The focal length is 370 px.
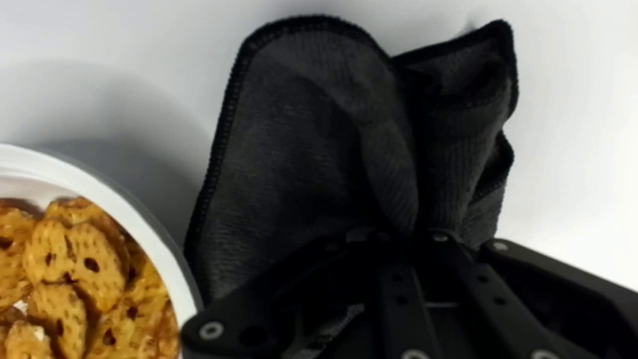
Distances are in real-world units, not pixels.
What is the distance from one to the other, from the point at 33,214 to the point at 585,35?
27.9 cm

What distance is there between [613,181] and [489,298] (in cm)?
14.6

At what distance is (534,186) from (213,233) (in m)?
0.158

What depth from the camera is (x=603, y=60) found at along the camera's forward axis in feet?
0.583

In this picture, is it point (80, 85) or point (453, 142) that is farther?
point (80, 85)

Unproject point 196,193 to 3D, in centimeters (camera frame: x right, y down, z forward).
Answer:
(-6.4, 0.6, 18.9)

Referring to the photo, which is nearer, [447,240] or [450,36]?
[447,240]

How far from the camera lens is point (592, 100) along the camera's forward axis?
0.592ft

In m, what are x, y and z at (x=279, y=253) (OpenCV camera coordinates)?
(-0.017, 0.029, 0.145)

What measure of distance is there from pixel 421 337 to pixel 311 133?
8.2 cm

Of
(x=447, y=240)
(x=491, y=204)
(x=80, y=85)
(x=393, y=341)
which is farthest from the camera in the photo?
(x=80, y=85)

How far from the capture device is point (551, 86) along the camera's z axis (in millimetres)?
180

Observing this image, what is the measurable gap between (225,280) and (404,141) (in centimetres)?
8.8

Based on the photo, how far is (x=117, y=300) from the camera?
0.164m

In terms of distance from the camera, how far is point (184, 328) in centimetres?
8.4

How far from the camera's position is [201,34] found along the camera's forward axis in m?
0.178

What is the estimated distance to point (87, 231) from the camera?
159 mm

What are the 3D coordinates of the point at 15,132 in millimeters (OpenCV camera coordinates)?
(-155, -24, 186)

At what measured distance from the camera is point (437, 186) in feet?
0.438

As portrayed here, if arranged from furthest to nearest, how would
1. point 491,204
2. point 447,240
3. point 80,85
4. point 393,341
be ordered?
point 80,85, point 491,204, point 447,240, point 393,341

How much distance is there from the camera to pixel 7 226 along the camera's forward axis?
0.170 metres

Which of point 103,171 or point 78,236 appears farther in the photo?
point 103,171

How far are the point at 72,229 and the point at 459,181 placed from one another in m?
0.165
